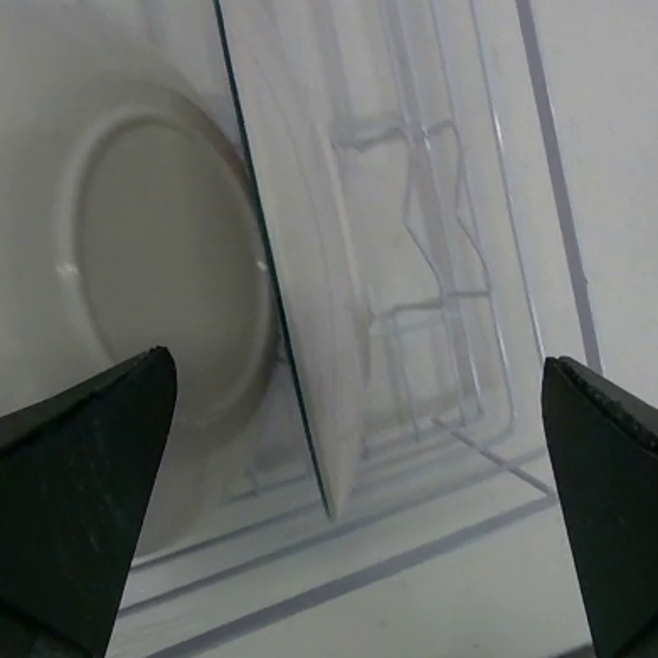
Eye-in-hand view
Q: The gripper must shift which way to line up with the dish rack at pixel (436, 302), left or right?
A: Right, that's it.
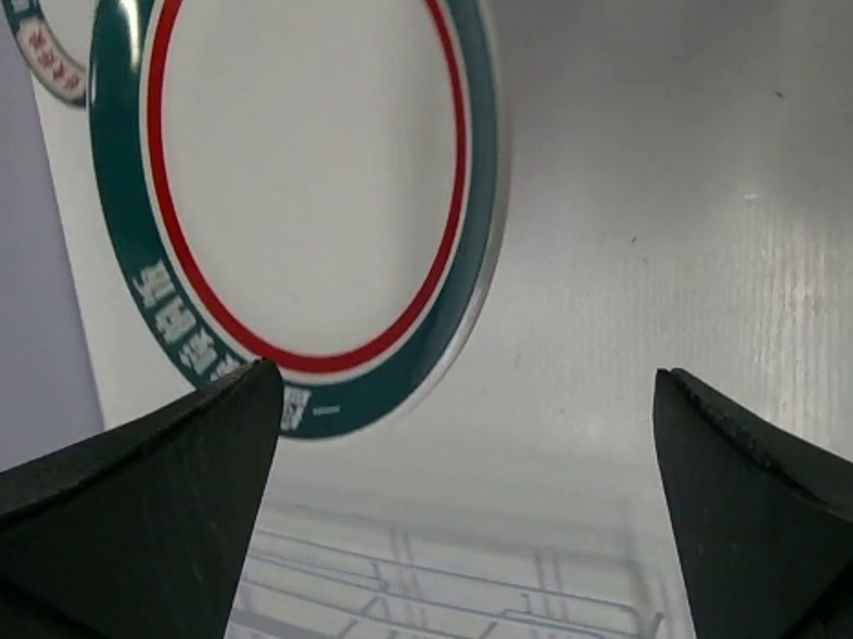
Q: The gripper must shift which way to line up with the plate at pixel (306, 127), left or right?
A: Left, that's it.
